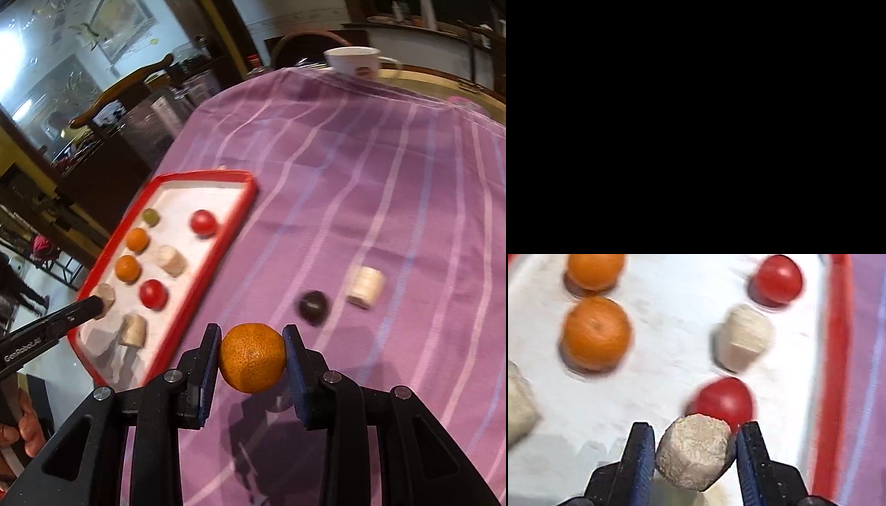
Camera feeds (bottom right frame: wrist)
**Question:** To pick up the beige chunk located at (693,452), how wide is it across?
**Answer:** 28 mm.

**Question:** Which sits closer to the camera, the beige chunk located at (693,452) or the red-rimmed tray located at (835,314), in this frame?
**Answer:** The beige chunk.

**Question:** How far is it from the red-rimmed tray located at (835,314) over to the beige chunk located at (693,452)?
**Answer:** 166 mm.

